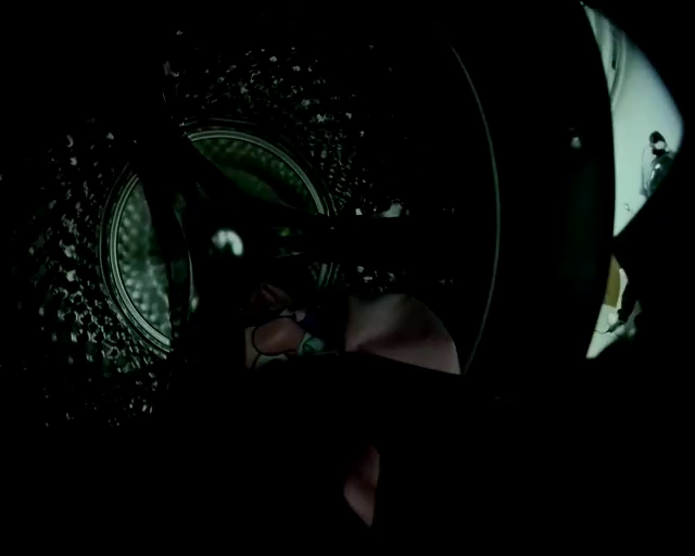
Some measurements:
Q: Tell me the distance from the viewpoint to the point at <226, 252>. Answer in a sentence.
A: Measured from the camera, the point at <226, 252> is 31.7cm away.
